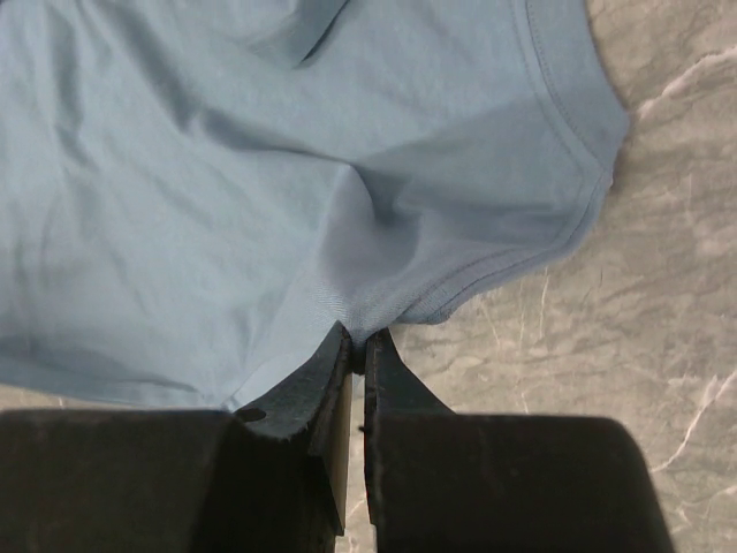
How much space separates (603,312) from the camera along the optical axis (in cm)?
22.4

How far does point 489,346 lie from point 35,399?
1.630ft

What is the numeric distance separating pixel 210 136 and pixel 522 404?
0.810ft

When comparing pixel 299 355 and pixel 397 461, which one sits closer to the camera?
pixel 397 461

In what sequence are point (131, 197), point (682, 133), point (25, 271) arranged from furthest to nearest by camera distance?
point (25, 271) > point (131, 197) > point (682, 133)

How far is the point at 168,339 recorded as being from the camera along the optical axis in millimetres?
359

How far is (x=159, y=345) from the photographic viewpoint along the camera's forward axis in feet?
1.197

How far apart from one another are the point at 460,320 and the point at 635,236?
9.8cm

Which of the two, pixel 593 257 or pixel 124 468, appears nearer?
pixel 124 468

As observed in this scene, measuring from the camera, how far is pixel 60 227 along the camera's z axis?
14.47 inches

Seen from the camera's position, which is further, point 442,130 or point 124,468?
point 442,130

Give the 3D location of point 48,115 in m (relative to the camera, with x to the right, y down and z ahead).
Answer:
(-0.242, -0.117, 0.329)

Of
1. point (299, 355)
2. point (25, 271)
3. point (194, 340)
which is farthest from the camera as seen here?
point (25, 271)

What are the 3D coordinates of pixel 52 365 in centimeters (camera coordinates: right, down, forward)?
(-30.7, 8.6, 42.3)

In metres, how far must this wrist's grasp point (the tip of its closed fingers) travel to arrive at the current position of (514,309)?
0.121

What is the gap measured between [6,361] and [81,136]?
0.868 feet

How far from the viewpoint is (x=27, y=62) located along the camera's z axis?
318mm

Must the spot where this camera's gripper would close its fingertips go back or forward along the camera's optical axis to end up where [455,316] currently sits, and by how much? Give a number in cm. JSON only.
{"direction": "forward", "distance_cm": 10.8}

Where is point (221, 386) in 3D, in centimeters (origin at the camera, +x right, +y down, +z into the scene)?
(-12.0, 8.6, 34.7)

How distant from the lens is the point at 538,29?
194 mm

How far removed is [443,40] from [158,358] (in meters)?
0.318

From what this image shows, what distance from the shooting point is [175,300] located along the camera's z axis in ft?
1.117

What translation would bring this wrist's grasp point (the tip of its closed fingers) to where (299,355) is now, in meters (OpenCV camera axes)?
(-0.042, 0.030, 0.124)

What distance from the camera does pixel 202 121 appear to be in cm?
27.8

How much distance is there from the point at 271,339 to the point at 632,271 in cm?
21.8

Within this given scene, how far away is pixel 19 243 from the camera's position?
398 millimetres

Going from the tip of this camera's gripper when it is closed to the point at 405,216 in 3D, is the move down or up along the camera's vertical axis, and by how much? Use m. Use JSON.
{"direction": "up", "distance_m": 0.049}
